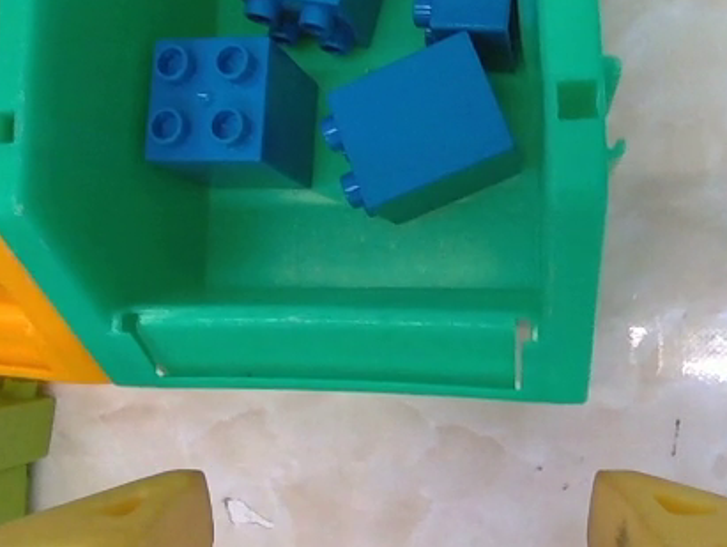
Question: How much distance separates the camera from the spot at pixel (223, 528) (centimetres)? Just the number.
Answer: 21

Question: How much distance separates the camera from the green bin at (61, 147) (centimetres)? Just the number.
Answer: 15

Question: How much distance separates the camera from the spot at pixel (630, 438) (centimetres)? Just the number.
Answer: 18

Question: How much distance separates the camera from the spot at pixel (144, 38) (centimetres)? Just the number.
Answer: 18

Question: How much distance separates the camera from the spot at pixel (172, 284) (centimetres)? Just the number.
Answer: 19

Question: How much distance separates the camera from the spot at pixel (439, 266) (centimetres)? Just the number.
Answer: 19

